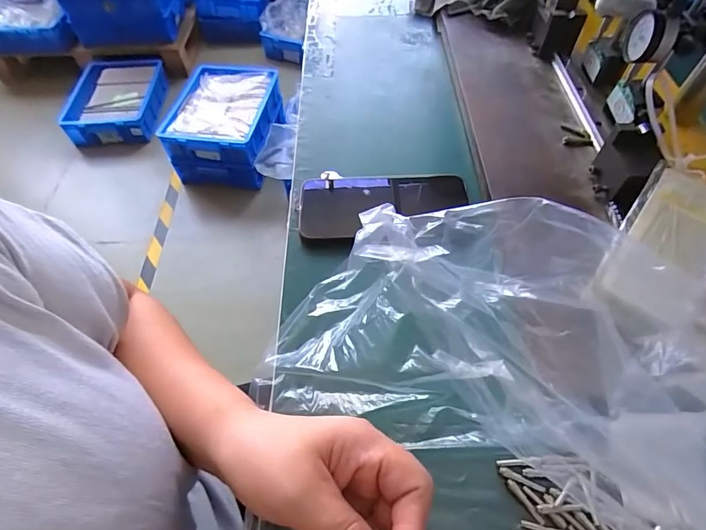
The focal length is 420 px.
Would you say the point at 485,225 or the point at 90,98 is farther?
the point at 90,98

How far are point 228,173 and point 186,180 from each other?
0.600 ft

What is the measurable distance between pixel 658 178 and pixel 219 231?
130.6 cm

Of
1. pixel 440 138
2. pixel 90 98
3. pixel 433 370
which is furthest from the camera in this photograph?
pixel 90 98

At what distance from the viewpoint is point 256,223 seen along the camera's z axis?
1431 millimetres

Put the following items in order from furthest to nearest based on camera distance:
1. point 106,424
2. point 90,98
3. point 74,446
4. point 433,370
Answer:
point 90,98
point 433,370
point 106,424
point 74,446

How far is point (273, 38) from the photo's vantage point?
195.8 centimetres

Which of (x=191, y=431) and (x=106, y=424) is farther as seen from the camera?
(x=191, y=431)

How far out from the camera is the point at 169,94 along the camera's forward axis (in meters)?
1.898

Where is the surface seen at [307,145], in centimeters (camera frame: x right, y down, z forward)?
(-5.1, -13.2, 46.7)

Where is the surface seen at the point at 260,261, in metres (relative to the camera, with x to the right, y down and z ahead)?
(-0.296, -0.010, 1.348)

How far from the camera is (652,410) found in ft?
0.878

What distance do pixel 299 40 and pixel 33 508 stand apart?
2.056m

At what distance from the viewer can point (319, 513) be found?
203mm

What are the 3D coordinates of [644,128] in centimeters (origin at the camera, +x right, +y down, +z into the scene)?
(25.5, -11.9, 36.8)

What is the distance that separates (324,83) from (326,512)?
49.1 cm

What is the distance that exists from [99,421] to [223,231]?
128.3cm

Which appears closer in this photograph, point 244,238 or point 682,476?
point 682,476

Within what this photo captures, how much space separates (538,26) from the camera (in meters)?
0.516

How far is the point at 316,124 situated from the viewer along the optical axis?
49.3 cm

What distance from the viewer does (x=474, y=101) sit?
0.486 metres

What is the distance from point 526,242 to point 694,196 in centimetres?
20.0

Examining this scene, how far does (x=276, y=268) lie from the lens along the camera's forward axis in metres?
1.315
